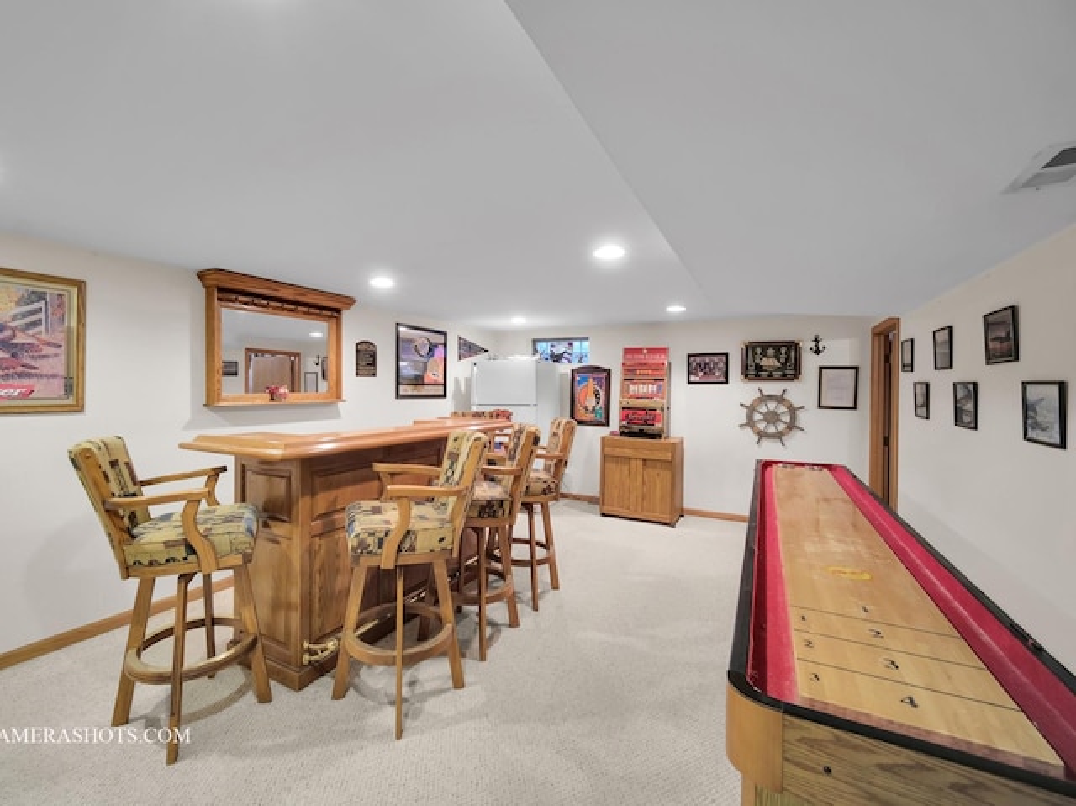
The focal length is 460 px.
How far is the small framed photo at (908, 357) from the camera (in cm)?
337.3
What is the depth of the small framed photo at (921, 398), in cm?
301.4
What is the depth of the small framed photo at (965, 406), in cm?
234.8
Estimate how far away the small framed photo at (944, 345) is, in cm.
266.0
